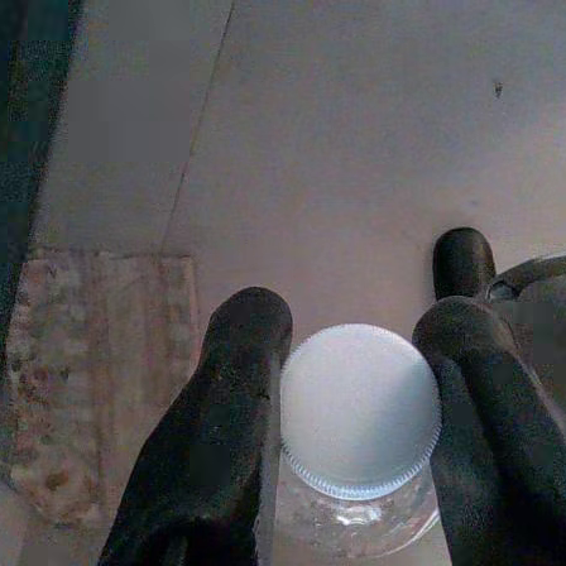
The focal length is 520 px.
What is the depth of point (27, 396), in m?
0.708
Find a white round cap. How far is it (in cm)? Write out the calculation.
Location: (359, 401)
Edges: (360, 325), (360, 499)
Apparent span = 499 - 325 = 174 px
True span: about 2.9 cm
Depth = focal length * true span / apparent span = 520 * 2.9 / 174 = 8.7 cm
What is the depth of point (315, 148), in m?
0.620
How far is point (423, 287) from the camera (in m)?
0.629
